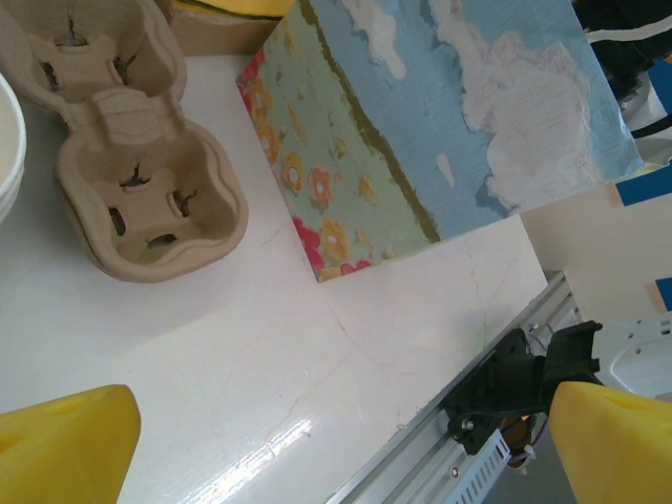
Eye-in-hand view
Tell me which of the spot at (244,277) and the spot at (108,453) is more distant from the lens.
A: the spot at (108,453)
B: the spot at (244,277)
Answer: B: the spot at (244,277)
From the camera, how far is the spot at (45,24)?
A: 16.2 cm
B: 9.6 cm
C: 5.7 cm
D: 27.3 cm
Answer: D: 27.3 cm
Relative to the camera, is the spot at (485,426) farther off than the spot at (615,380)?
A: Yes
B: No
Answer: A: Yes
